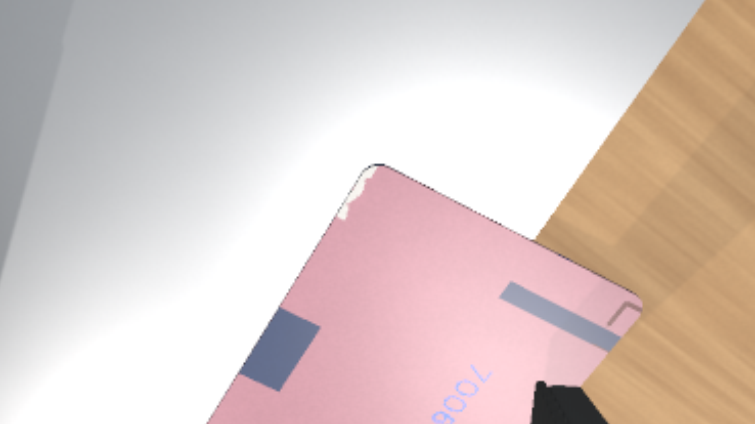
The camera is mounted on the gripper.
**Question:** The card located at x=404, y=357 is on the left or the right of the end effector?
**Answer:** Right, as far as I can tell.

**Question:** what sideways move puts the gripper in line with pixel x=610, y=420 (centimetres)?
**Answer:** Roughly 7 cm right for pixel x=610, y=420.

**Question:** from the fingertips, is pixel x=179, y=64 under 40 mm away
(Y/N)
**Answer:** N

